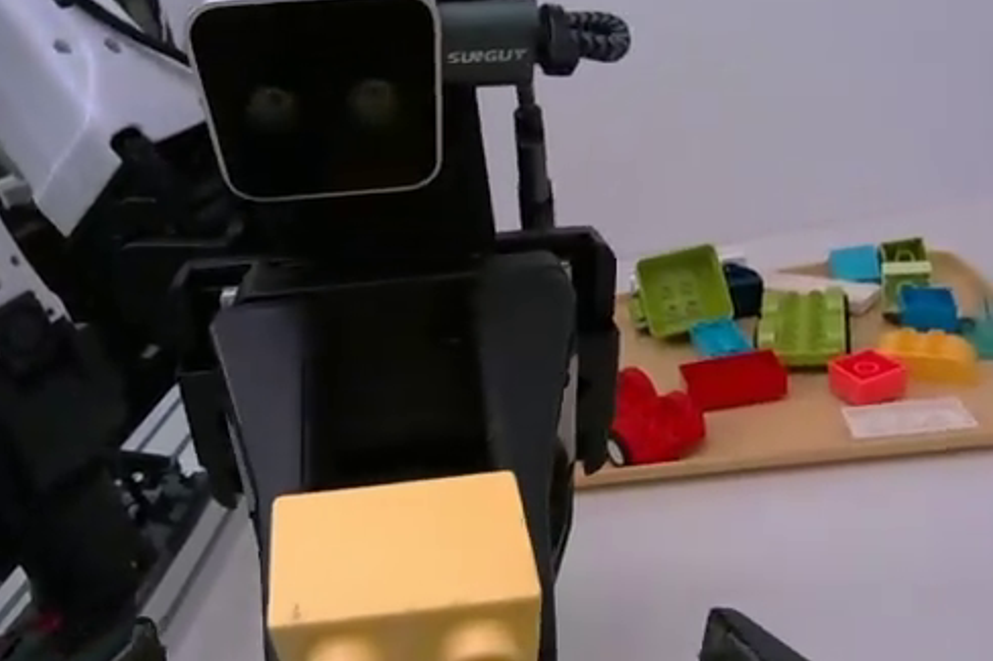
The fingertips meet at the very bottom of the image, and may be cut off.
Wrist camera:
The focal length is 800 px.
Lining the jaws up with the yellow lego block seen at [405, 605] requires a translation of 0.3 cm to the left and 0.7 cm up.
